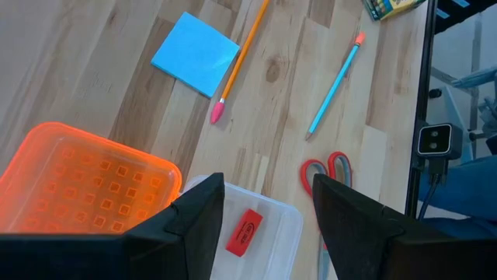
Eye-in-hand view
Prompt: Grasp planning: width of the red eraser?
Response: roughly 2.2 cm

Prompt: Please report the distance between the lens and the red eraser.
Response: About 27.9 cm.

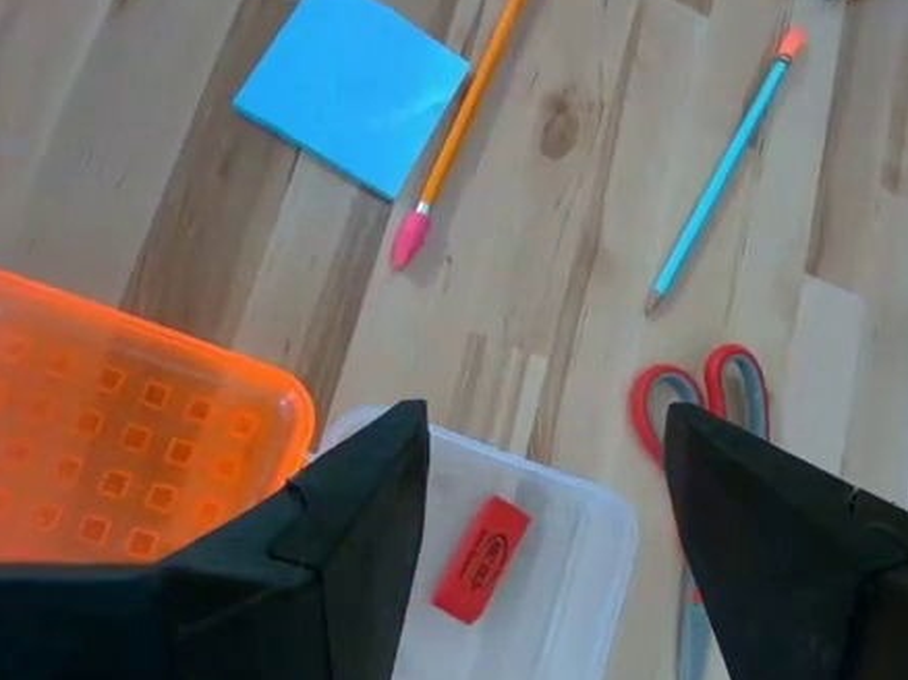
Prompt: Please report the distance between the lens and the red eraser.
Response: About 27.9 cm.

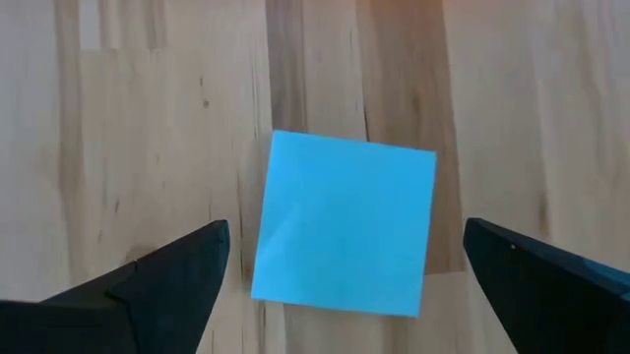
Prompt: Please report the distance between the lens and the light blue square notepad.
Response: About 13.8 cm.

